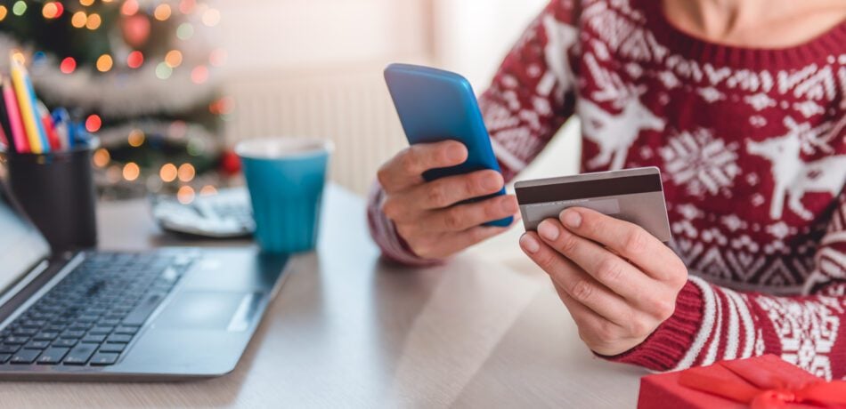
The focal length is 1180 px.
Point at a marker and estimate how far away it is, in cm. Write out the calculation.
Pixel: (28, 108)
Endpoints: (13, 57), (42, 152)
Size in the image = sqrt((42 - 13)^2 + (152 - 57)^2) = 99 px
True size: about 8.0 cm
Depth = focal length * true size / size in the image = 1180 * 8.0 / 99 = 95.4 cm
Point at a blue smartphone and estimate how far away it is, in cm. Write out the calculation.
Pixel: (442, 117)
Endpoints: (401, 64), (513, 220)
Size in the image = sqrt((513 - 401)^2 + (220 - 64)^2) = 192 px
True size: about 12.7 cm
Depth = focal length * true size / size in the image = 1180 * 12.7 / 192 = 78.1 cm
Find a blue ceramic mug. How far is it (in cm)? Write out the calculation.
Pixel: (286, 189)
Endpoints: (282, 138), (288, 252)
Size in the image = sqrt((288 - 282)^2 + (252 - 138)^2) = 114 px
True size: about 9.6 cm
Depth = focal length * true size / size in the image = 1180 * 9.6 / 114 = 99.4 cm
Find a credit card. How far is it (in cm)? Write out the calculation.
Pixel: (599, 197)
Endpoints: (517, 196), (663, 199)
Size in the image = sqrt((663 - 517)^2 + (199 - 196)^2) = 146 px
True size: about 8.6 cm
Depth = focal length * true size / size in the image = 1180 * 8.6 / 146 = 69.5 cm
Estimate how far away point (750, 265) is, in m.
0.947
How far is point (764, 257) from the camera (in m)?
0.942
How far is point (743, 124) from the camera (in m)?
0.935
